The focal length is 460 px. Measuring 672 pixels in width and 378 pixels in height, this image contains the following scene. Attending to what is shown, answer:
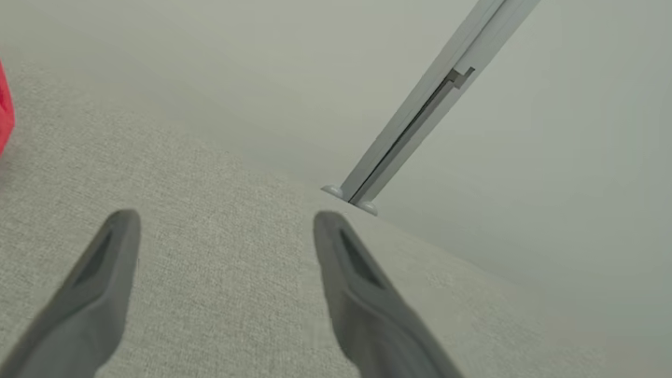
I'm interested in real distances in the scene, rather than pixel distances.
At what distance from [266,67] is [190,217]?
1.402 feet

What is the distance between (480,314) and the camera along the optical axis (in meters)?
0.436

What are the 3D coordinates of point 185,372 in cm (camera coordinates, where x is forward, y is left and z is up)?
(21.3, 7.3, -9.1)

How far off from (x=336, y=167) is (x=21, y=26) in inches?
21.44

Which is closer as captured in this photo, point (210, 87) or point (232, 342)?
point (232, 342)

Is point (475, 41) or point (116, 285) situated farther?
point (475, 41)

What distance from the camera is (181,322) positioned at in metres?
0.234

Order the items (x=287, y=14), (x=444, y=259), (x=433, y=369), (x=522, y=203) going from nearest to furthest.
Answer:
(x=433, y=369), (x=444, y=259), (x=287, y=14), (x=522, y=203)

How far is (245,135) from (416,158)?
0.918 feet

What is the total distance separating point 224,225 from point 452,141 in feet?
1.739

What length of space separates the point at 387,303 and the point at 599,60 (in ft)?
2.482

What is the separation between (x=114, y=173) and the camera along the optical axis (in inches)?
11.66

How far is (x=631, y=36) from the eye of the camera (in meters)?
0.706

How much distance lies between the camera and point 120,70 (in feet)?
2.183

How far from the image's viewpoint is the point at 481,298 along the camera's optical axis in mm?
468

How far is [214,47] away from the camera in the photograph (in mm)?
662

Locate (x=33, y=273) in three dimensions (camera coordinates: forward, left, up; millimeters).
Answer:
(203, 150, -43)

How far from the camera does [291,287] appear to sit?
30.8 cm

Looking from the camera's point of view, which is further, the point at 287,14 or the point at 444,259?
the point at 287,14

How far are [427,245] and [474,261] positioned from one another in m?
0.434

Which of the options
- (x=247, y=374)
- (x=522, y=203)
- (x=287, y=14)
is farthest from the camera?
(x=522, y=203)

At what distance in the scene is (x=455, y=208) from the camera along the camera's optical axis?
0.837 meters

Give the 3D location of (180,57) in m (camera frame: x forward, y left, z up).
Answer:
(0.664, 0.234, 0.200)
